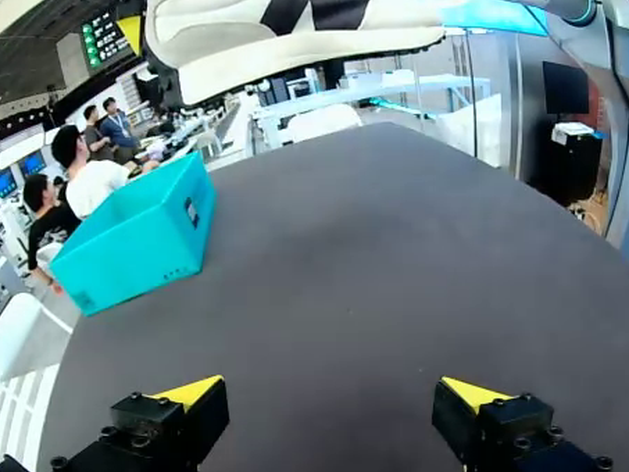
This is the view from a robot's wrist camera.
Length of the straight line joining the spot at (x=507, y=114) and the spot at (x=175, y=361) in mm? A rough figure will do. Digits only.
2084
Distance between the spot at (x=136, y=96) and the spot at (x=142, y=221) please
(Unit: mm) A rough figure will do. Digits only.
7334
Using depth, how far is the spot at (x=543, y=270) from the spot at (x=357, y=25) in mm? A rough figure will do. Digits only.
355
